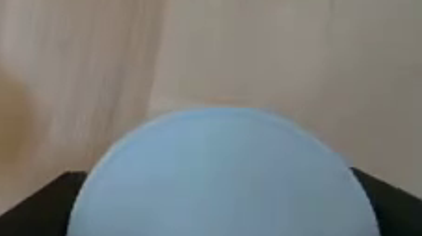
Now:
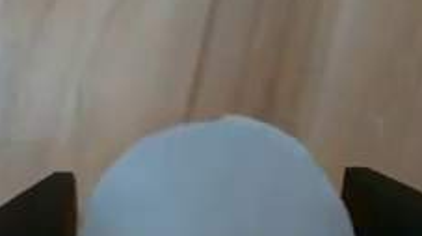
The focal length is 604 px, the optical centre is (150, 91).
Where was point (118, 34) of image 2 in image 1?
out of view
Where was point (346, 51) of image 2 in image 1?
out of view
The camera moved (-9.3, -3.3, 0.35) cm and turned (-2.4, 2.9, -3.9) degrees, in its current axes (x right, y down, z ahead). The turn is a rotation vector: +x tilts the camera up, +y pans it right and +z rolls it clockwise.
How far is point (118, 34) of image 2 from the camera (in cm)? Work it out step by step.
Match in image 1: out of view, so can't triangulate
Depth ≈ 16.4 cm
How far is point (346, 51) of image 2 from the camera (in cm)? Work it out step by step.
Match in image 1: out of view, so can't triangulate
Depth ≈ 16.2 cm
